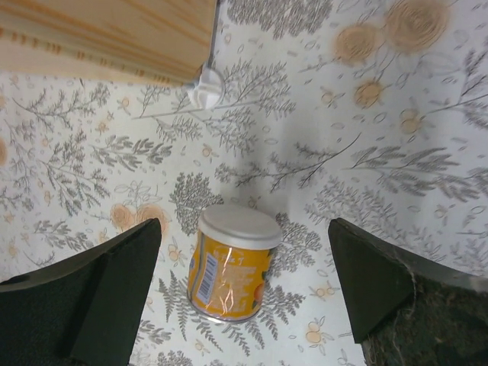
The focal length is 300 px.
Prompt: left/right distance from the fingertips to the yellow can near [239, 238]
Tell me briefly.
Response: 0.004m to the left, approximately.

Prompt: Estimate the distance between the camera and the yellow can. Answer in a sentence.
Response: It's roughly 0.207m from the lens.

